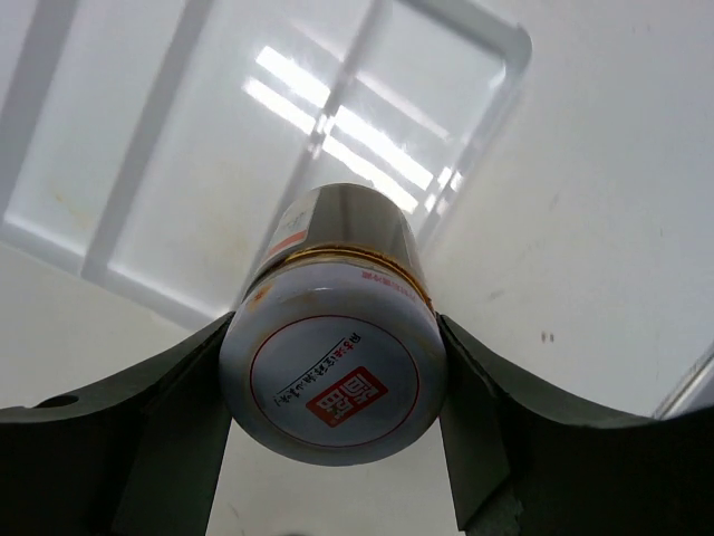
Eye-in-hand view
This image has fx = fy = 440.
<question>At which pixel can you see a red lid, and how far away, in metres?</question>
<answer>This image doesn't seem to have a red lid in it.</answer>
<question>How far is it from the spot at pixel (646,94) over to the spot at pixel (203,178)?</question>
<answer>0.316 m or so.</answer>
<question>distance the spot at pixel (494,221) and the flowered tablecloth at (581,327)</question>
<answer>I can't tell, because I don't see any flowered tablecloth.</answer>
